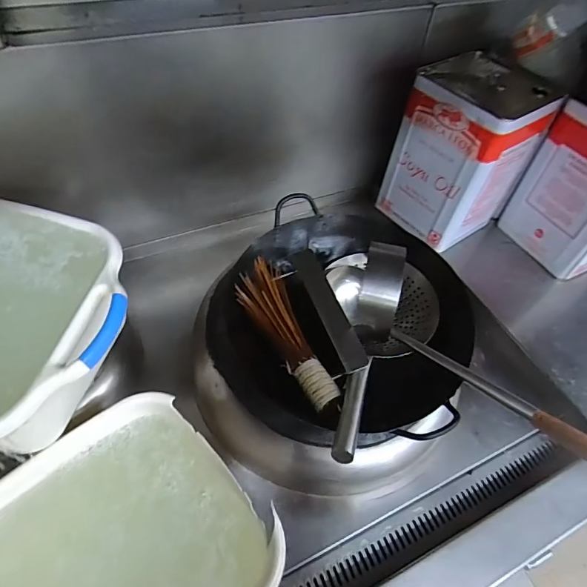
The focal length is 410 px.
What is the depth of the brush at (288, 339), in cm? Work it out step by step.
Edge pixels: (242, 273), (340, 412)
Actual size across the line of sight ≈ 28.8 cm
Size in the image = √((340 − 242)² + (412 − 273)²) = 170 px
Depth = focal length × actual size ÷ size in the image = 410 × 28.8 ÷ 170 = 69.5 cm
